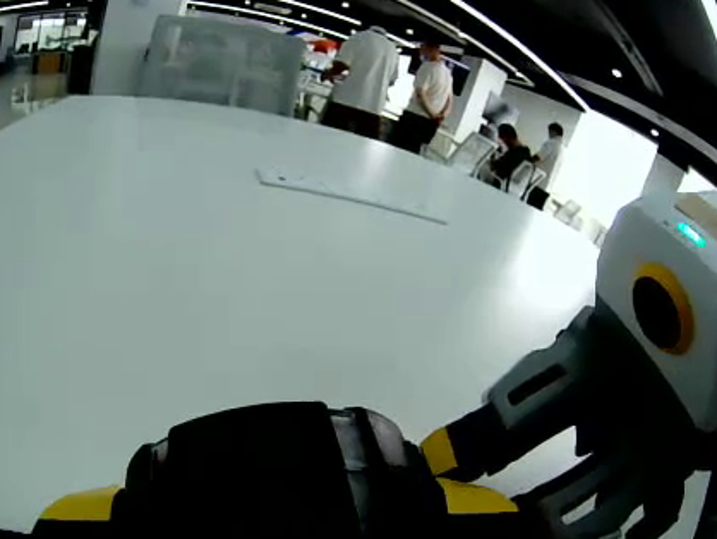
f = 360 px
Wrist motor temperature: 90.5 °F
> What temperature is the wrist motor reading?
90.5 °F
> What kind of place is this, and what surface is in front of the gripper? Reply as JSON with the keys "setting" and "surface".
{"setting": "indoor office or workspace", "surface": "white tabletop"}
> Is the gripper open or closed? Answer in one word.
Open
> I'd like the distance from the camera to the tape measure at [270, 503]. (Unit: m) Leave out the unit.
0.06
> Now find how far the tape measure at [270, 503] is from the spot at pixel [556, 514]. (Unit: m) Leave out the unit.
0.11
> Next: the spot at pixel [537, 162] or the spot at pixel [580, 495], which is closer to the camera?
spot at pixel [580, 495]
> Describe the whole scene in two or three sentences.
A wide white surface fills most of the view, with a long, thin white strip lying on it. Black, grey and yellow robot parts show along the bottom and right edges. In the background, several people are standing or sitting near chairs in a bright room with a dark ceiling and strip lights.
